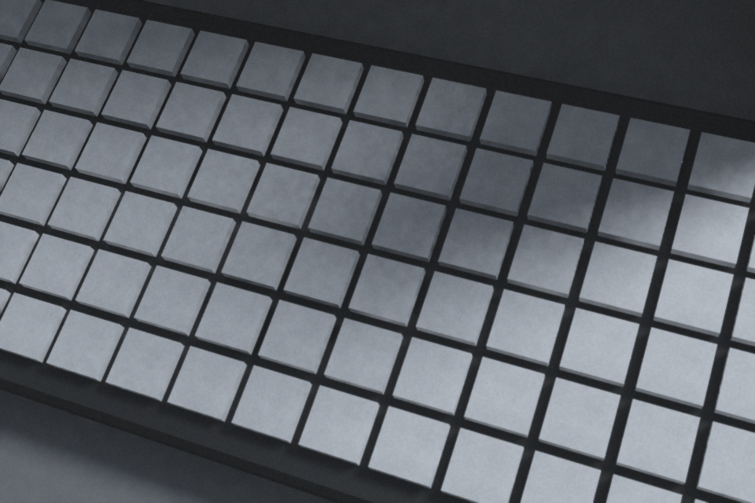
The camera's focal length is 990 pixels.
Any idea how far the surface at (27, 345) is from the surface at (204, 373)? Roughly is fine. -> 0.05 m
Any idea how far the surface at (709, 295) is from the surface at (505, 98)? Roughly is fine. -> 0.08 m
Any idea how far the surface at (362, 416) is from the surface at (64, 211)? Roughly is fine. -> 0.11 m
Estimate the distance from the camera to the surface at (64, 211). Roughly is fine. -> 0.29 m
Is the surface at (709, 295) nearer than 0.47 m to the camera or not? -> yes
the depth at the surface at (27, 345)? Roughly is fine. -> 0.27 m
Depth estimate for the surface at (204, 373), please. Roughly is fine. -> 0.26 m
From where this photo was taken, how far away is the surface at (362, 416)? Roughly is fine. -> 0.25 m
